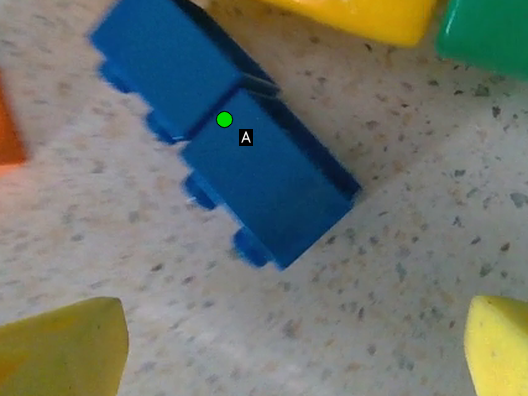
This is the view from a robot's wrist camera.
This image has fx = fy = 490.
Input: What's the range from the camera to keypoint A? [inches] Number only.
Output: 3.8
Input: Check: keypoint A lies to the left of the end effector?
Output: Yes.
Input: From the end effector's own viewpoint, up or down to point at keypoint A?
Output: up
